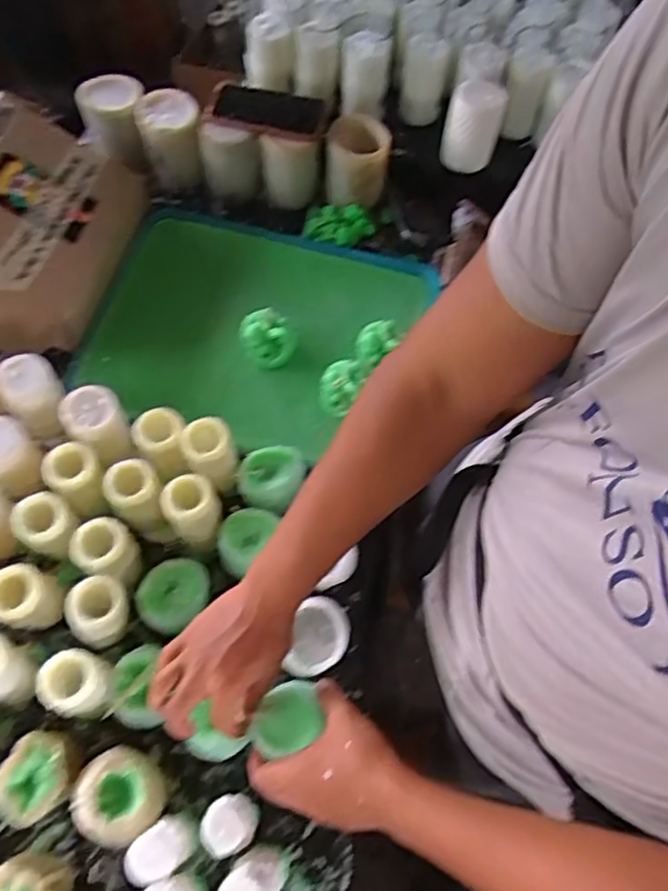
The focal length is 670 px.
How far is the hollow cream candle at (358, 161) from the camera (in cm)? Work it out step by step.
Opposite edges: (363, 113), (363, 207)
Real size: about 13.5 cm
Apparent size = 207 - 113 = 94 px
Distance from the camera = focal length * real size / apparent size = 670 * 13.5 / 94 = 96.2 cm
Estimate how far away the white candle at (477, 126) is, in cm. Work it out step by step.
Opposite edges: (484, 79), (460, 173)
Real size: about 14.4 cm
Apparent size = sqrt((484 - 460)^2 + (173 - 79)^2) = 97 px
Distance from the camera = focal length * real size / apparent size = 670 * 14.4 / 97 = 99.5 cm
